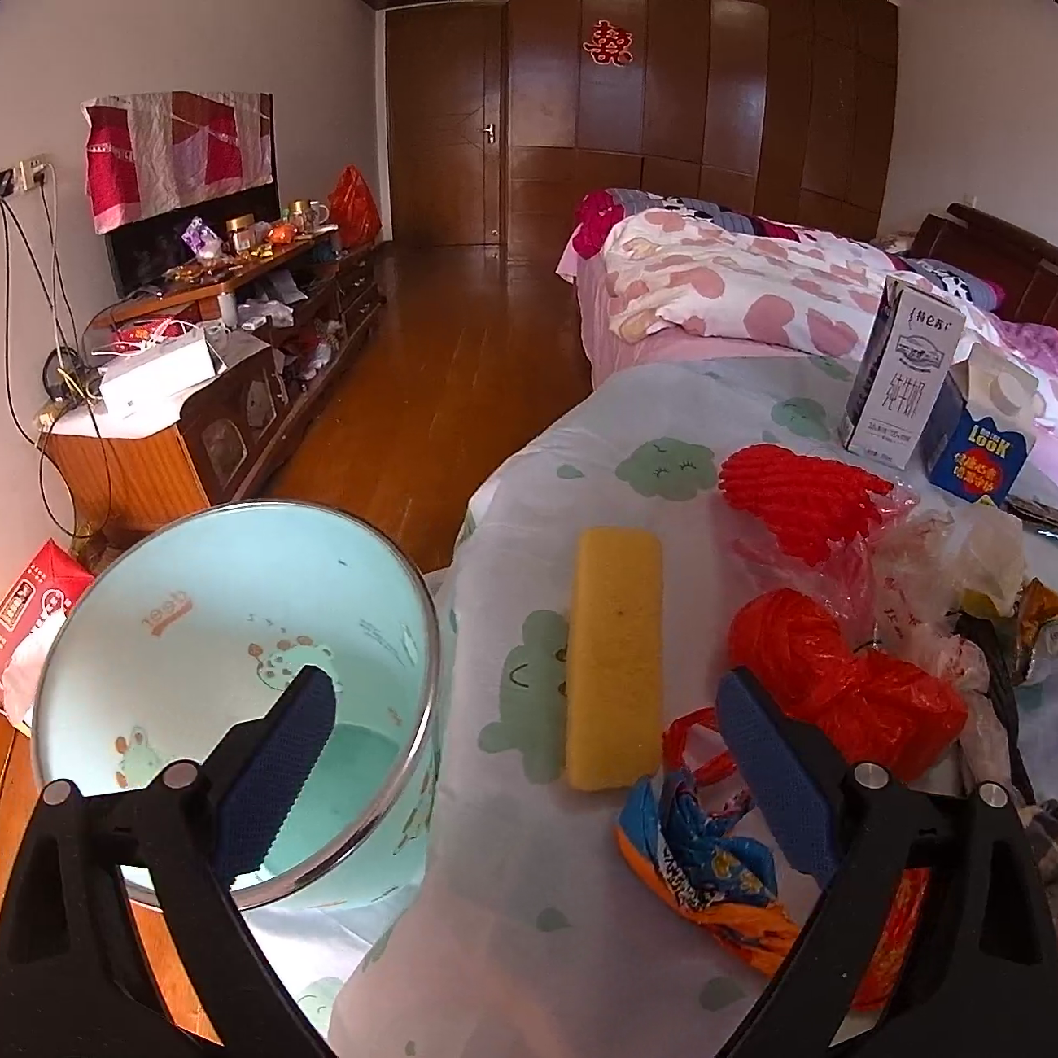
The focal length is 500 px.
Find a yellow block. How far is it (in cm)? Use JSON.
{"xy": [613, 655], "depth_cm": 14.9}
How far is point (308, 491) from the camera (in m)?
1.20
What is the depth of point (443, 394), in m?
1.59
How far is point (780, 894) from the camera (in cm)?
11.3
